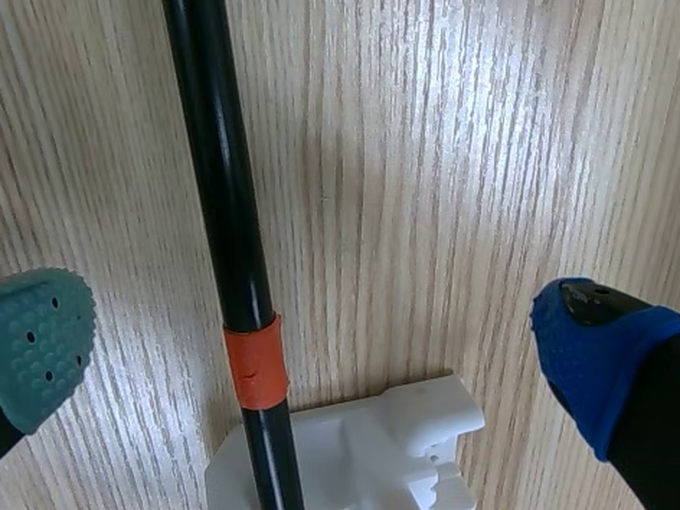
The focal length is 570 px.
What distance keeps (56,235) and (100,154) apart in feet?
0.075

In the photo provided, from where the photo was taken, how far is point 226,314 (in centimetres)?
12.5

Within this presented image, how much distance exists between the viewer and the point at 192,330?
15.6 cm

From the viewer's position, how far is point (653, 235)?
181mm

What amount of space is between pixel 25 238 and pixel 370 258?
3.40 inches

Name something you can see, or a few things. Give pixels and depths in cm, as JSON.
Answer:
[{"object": "black rod", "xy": [218, 196], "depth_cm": 10.7}, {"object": "small white stand", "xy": [370, 497], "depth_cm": 15.8}]

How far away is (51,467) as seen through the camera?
164 mm

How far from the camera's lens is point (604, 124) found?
0.521 feet

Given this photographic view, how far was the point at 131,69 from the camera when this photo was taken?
0.408 ft

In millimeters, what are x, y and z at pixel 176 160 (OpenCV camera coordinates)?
(-38, -22, 135)

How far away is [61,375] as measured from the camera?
4.09 inches

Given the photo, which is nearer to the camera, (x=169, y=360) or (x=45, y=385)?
(x=45, y=385)

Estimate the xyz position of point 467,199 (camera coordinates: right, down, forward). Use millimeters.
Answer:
(36, -16, 159)

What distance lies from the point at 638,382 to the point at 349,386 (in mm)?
108

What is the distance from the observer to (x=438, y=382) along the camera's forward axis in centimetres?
18.0

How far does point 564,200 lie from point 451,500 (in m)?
0.105

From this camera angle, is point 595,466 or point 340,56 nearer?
point 340,56

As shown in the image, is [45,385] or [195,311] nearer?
[45,385]
